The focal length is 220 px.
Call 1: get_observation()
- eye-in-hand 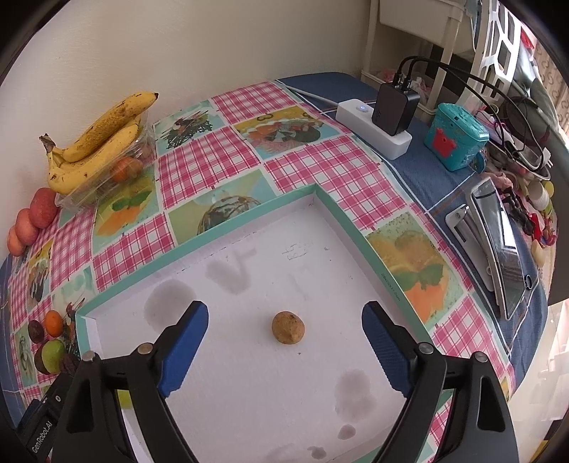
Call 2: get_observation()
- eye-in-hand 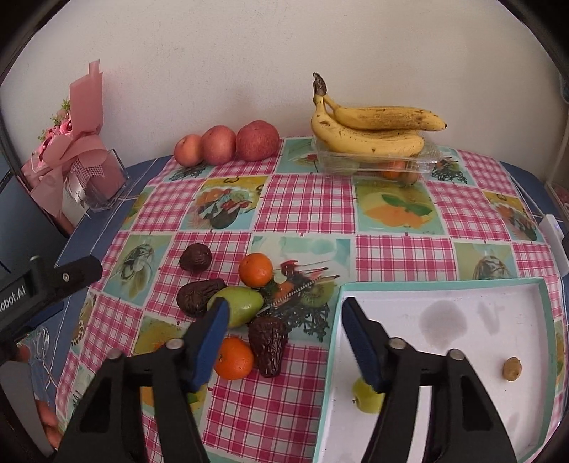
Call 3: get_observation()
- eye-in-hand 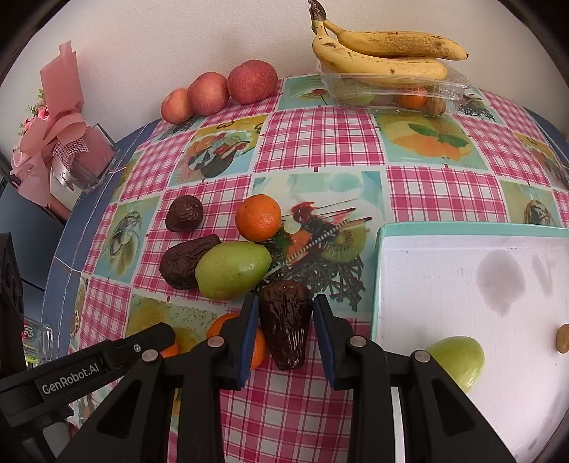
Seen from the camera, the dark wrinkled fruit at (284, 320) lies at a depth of 11.0 cm.
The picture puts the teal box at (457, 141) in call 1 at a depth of 19.8 cm.
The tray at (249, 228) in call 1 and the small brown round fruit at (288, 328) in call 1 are 9.2 cm apart.
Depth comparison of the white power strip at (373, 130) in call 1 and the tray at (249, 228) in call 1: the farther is the white power strip.
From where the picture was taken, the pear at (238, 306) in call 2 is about 17.6 cm away.
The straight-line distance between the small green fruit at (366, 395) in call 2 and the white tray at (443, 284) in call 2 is 11.7 cm.
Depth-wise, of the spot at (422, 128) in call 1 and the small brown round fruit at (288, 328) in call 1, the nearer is the small brown round fruit at (288, 328) in call 1.
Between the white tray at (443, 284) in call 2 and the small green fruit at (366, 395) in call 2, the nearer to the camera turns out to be the small green fruit.
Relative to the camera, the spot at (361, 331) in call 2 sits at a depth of 8.4 cm.
